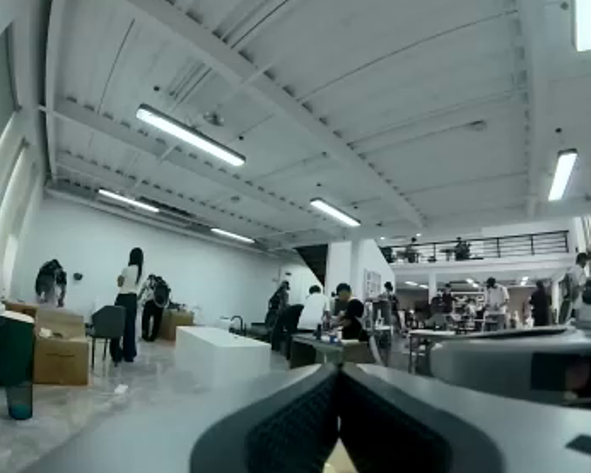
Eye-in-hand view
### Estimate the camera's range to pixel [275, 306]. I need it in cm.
481.2 cm.

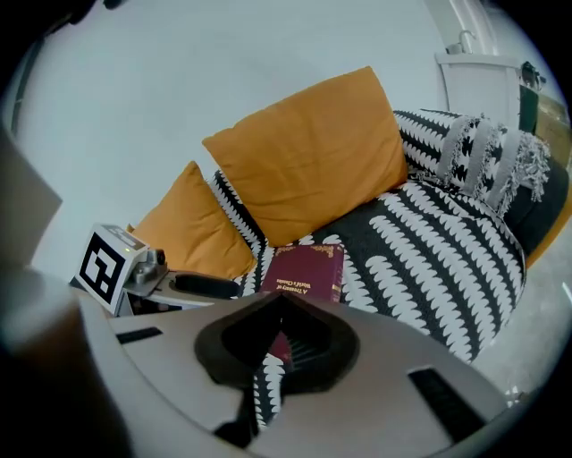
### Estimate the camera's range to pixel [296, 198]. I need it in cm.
32.2 cm.

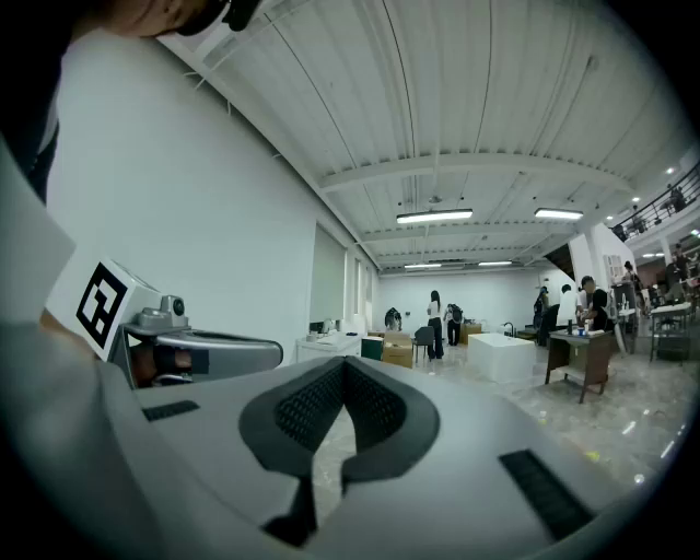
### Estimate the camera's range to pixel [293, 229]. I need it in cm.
178.5 cm.

